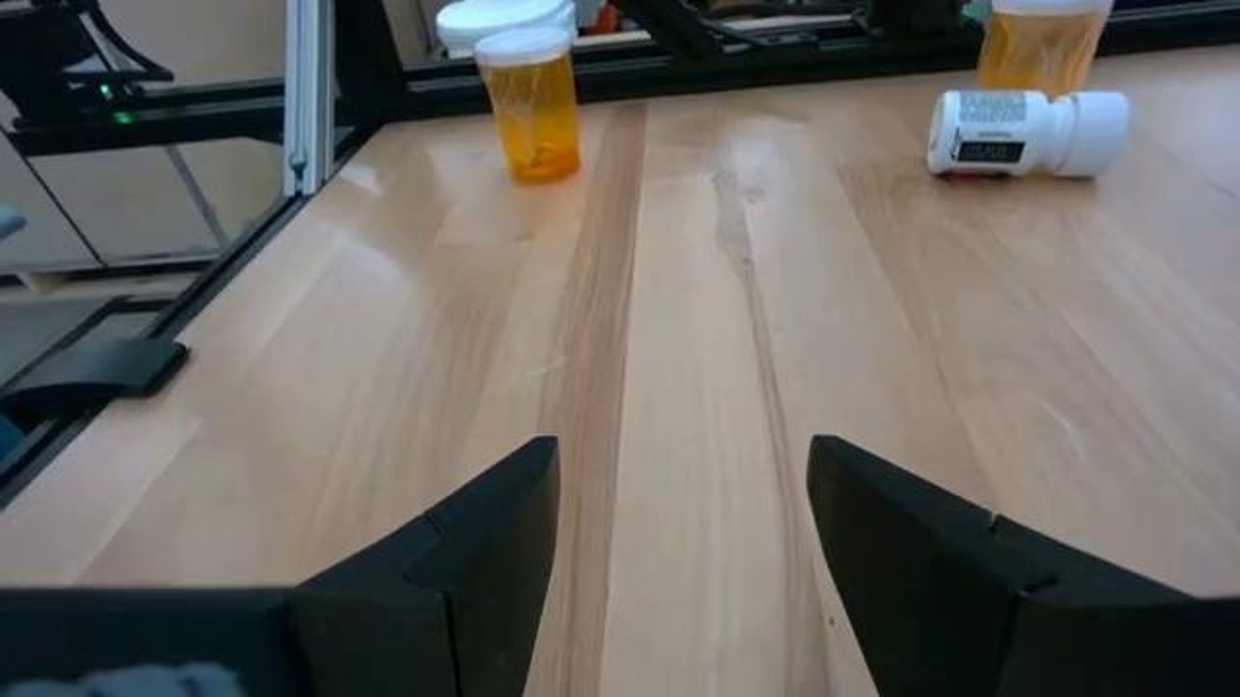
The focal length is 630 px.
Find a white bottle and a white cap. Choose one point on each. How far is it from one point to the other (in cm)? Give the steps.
White bottle: at (1000, 132), depth ≈ 25.8 cm
White cap: at (1099, 134), depth ≈ 25.0 cm
Offset in the image plane ≈ 3.6 cm
Depth offset = 25.8 − 25.0 = 0.8 cm
Distance = √(offset in the image plane² + depth offset²) = √(3.6² + 0.8²) = 3.7 cm
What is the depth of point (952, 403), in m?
0.177
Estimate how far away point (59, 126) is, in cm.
45.1
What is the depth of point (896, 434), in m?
0.171
